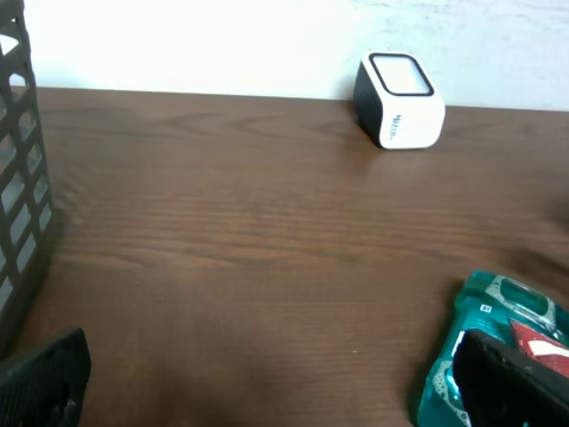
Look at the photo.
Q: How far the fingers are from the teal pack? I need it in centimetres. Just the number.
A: 22.3
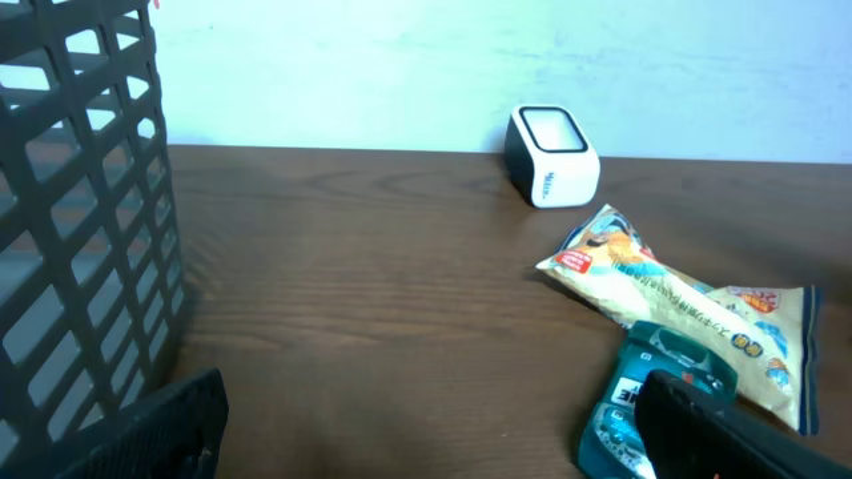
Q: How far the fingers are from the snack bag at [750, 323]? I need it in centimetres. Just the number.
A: 33.1
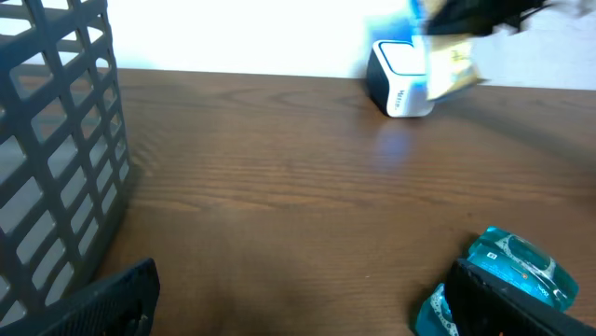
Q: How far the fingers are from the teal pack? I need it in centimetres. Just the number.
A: 18.6
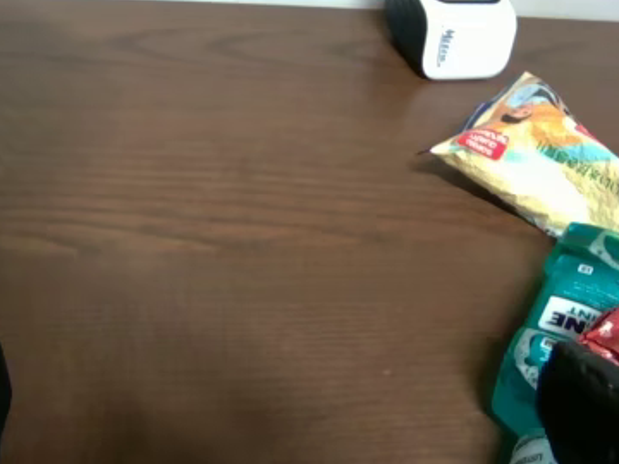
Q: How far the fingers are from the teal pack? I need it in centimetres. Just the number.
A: 24.9
